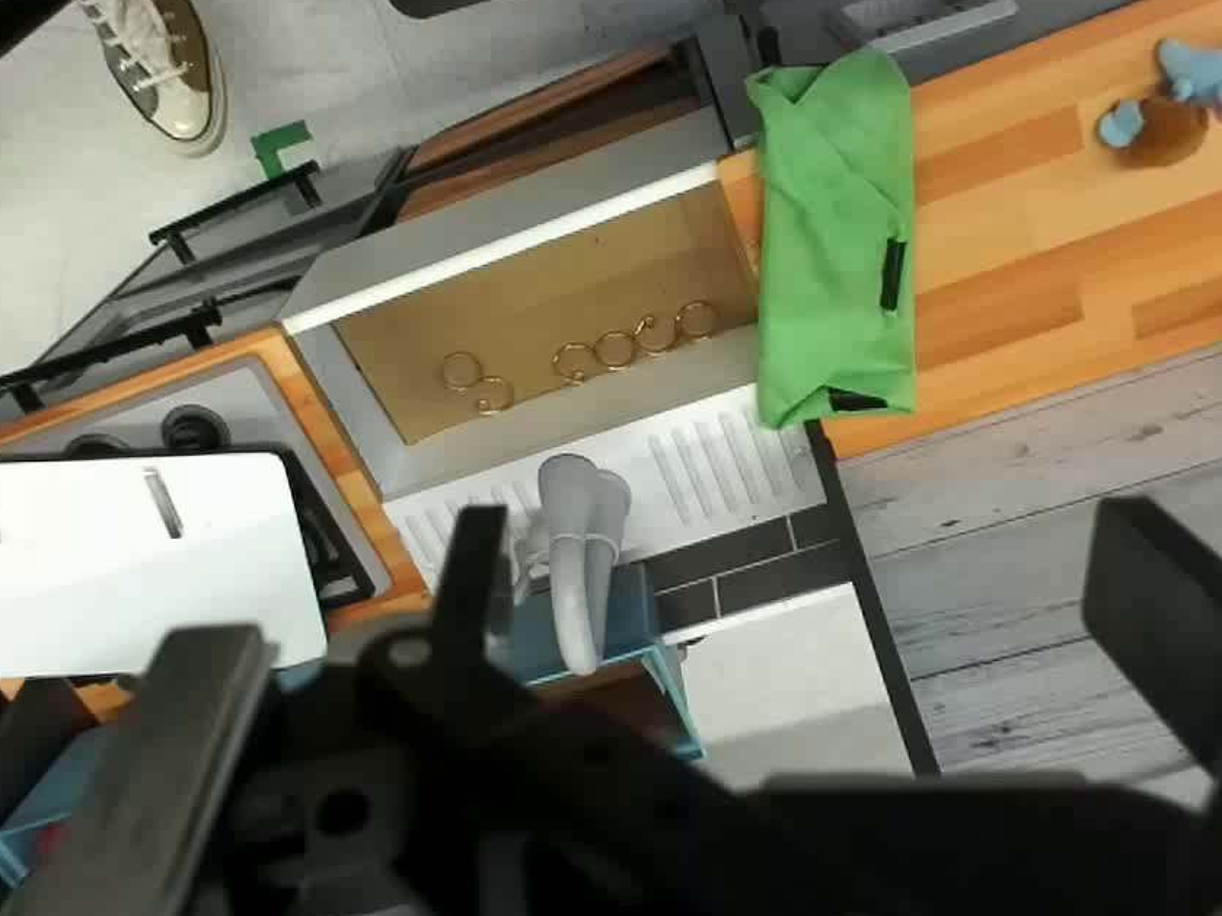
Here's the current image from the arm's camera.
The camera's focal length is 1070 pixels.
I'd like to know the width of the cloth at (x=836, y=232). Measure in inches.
3.7 inches

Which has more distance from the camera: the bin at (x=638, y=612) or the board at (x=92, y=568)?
The board

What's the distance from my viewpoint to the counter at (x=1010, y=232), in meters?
0.687 meters

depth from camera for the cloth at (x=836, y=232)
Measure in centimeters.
66.7 centimeters

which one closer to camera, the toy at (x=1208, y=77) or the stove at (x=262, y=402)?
The toy

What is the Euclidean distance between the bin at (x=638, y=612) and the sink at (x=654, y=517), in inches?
6.0 inches

